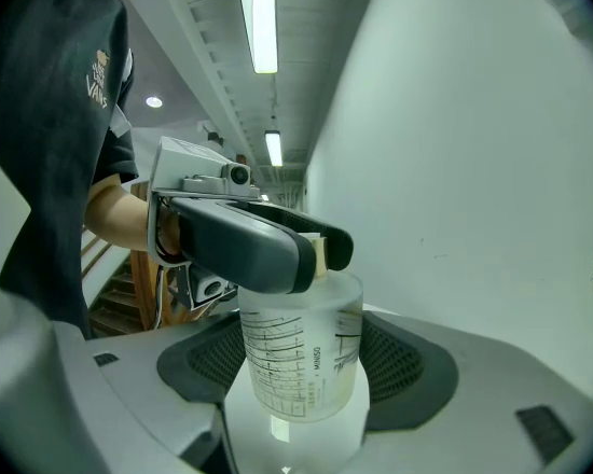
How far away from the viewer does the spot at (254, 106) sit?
187.9 cm
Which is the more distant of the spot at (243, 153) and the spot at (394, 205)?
the spot at (243, 153)
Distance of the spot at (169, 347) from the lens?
5.2 cm
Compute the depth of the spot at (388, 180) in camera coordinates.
60.4 cm
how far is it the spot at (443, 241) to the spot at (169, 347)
52.9 cm
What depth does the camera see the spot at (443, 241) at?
34.3 cm
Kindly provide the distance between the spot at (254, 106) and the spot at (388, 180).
228.6 cm
